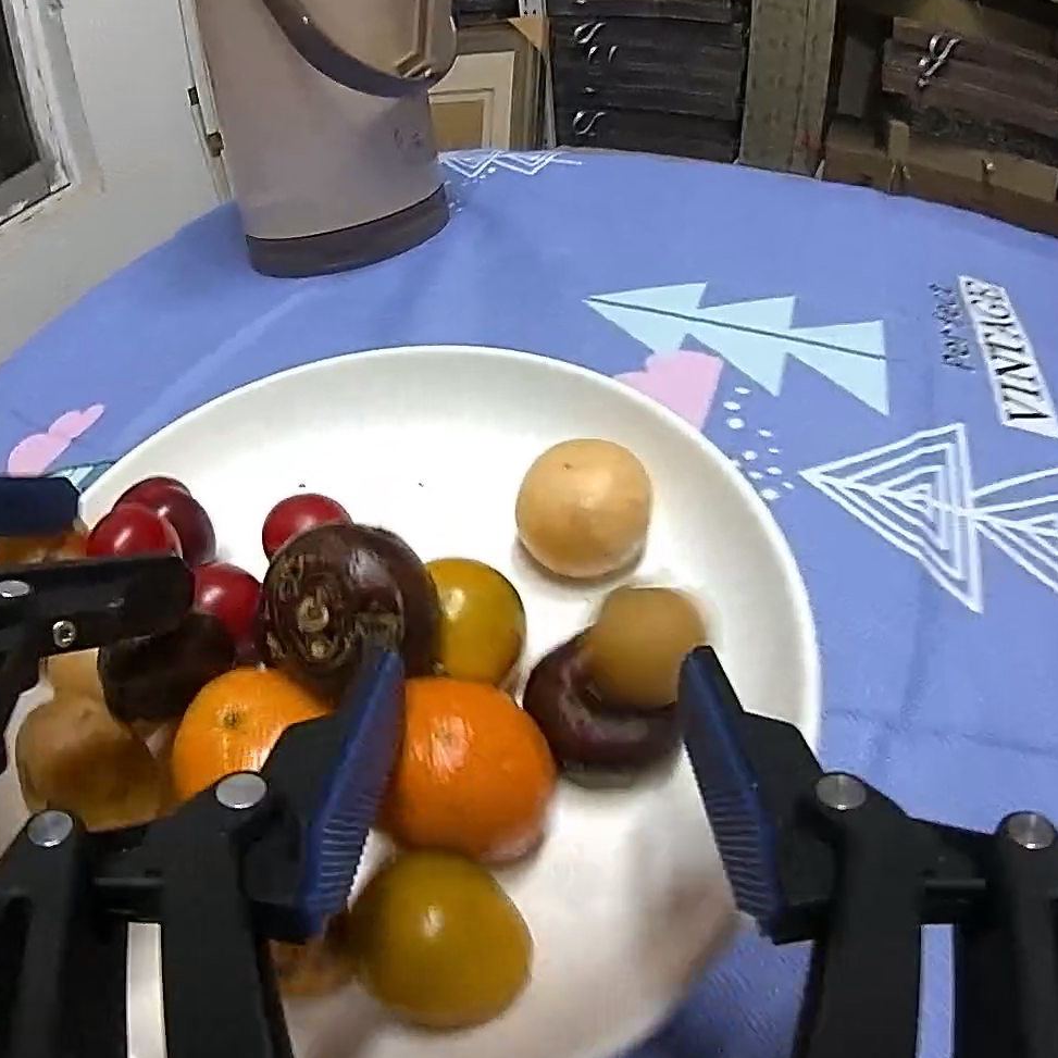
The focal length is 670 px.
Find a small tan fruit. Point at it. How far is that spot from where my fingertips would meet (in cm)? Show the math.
Where the fingertips would meet: pixel (544, 683), depth ~ 12.9 cm
Small tan fruit: pixel (645, 637), depth ~ 14.0 cm
Ahead = object depth - fingertip depth = 14.0 - 12.9 = 1.1 cm
Right of the fingertips ~ 2.2 cm
Down from the fingertips ~ -0.7 cm
Straight-line distance = sqrt(ahead**2 + right**2 + down**2) = sqrt(1.1**2 + 2.2**2 + (-0.7)**2) = 2.6 cm
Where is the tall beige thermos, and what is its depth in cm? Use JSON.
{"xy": [322, 55], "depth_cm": 30.8}
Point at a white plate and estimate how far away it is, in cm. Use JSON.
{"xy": [442, 365], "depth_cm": 25.2}
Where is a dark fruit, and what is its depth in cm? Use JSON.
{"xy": [599, 719], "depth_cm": 14.9}
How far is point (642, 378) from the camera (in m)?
0.295
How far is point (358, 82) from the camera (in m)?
0.332
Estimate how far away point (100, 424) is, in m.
0.314
